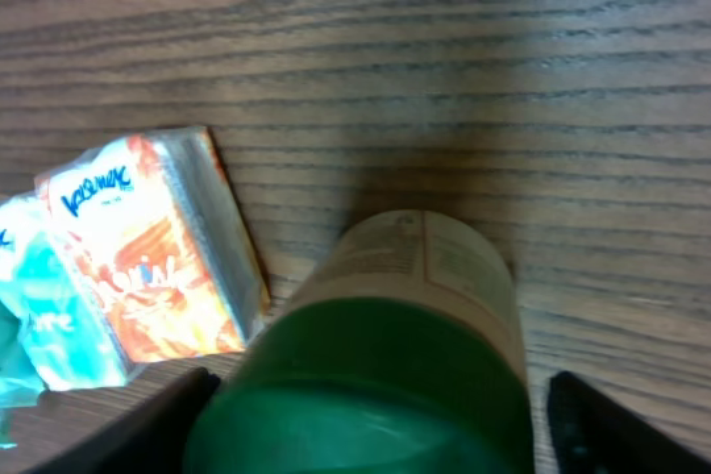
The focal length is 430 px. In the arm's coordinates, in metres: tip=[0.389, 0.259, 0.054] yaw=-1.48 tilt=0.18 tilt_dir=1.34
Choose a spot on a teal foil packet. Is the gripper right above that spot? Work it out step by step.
Teal foil packet: at (71, 346)
Spot straight below the gripper: (422, 274)
Error right in the image ≈ -0.123 m
Error up in the image ≈ -0.027 m
Image right, in the arm's axes = (cos(yaw), sin(yaw)) = (cos(-1.48), sin(-1.48)) = (0.091, -0.996)
Image up, in the arm's axes = (-sin(yaw), cos(yaw)) = (0.996, 0.091)
Move = error right × image right + error up × image up = -0.123 × (0.091, -0.996) + (-0.027) × (0.996, 0.091) = (-0.038, 0.120) m
Goal = tip + move = (0.389, 0.259) + (-0.038, 0.120) = (0.351, 0.379) m
Length of the move = √((-0.038)² + 0.120²) = 0.126 m
Lined up (within 0.02 m)? 0.126 ≥ 0.02, so no
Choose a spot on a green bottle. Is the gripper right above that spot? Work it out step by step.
Green bottle: at (375, 389)
Spot straight below the gripper: (422, 274)
Error right in the image ≈ 0.002 m
Error up in the image ≈ 0.022 m, ignoring height (the point only appears below the landing spot because of the viewpoint)
Image right, in the arm's axes = (cos(yaw), sin(yaw)) = (cos(-1.48), sin(-1.48)) = (0.091, -0.996)
Image up, in the arm's axes = (-sin(yaw), cos(yaw)) = (0.996, 0.091)
Move = error right × image right + error up × image up = 0.002 × (0.091, -0.996) + 0.022 × (0.996, 0.091) = (0.022, 0.000) m
Goal = tip + move = (0.389, 0.259) + (0.022, 0.000) = (0.411, 0.259) m
Length of the move = √(0.022² + 0.000²) = 0.022 m
Lined up (within 0.02 m)? 0.022 ≥ 0.02, so no
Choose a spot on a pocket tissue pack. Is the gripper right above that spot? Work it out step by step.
Pocket tissue pack: at (150, 236)
Spot straight below the gripper: (422, 274)
Error right in the image ≈ -0.082 m
Error up in the image ≈ 0.018 m
Image right, in the arm's axes = (cos(yaw), sin(yaw)) = (cos(-1.48), sin(-1.48)) = (0.091, -0.996)
Image up, in the arm's axes = (-sin(yaw), cos(yaw)) = (0.996, 0.091)
Move = error right × image right + error up × image up = -0.082 × (0.091, -0.996) + 0.018 × (0.996, 0.091) = (0.010, 0.083) m
Goal = tip + move = (0.389, 0.259) + (0.010, 0.083) = (0.399, 0.342) m
Length of the move = √(0.010² + 0.083²) = 0.084 m
Lined up (within 0.02 m)? 0.084 ≥ 0.02, so no
